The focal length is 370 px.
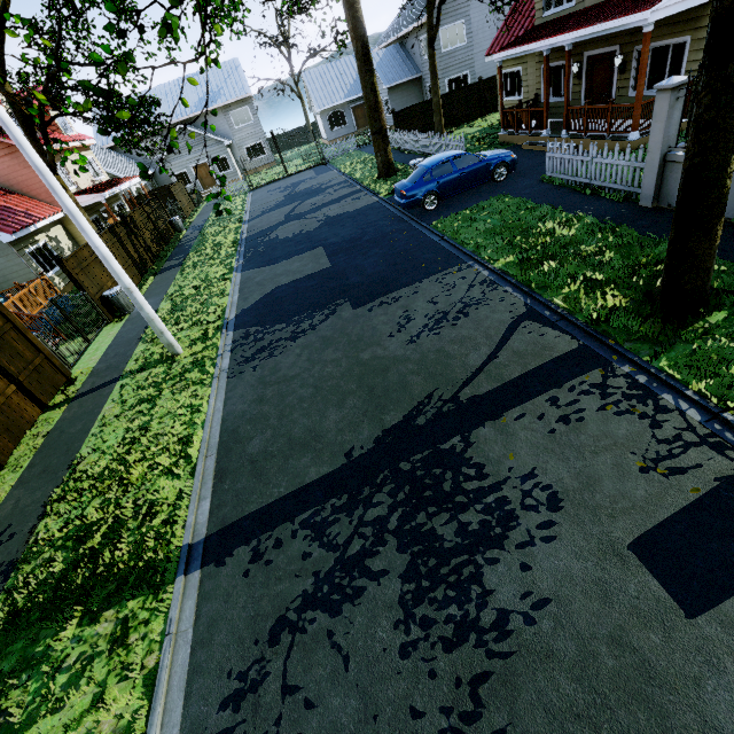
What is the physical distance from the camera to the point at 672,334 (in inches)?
222

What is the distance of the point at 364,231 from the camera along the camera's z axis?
45.9ft

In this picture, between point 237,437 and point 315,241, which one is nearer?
point 237,437

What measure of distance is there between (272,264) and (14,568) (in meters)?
11.1

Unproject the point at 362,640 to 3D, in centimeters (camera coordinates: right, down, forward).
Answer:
(-4, 277, 371)

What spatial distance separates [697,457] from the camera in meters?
4.18

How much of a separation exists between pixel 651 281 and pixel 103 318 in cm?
1597

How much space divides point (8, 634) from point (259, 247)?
1467 centimetres

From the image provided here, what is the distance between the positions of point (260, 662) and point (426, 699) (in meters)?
1.73

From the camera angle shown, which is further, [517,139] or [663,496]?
[517,139]

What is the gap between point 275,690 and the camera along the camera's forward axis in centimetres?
359

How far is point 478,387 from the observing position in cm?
598

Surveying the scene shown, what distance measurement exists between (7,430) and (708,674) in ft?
39.7

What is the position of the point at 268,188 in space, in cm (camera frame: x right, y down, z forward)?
(-784, -1427, 2936)

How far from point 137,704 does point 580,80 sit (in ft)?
70.6

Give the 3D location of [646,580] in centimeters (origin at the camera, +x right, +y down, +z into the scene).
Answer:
(262, 200, 344)

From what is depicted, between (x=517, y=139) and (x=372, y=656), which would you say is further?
(x=517, y=139)

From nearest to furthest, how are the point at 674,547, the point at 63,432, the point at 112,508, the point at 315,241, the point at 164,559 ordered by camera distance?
the point at 674,547, the point at 164,559, the point at 112,508, the point at 63,432, the point at 315,241

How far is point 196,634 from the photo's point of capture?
4242 millimetres

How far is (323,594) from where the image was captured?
164 inches

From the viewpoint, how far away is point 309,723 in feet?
10.9

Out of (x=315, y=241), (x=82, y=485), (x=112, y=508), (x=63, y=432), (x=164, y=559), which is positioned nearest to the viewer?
(x=164, y=559)

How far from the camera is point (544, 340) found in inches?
253
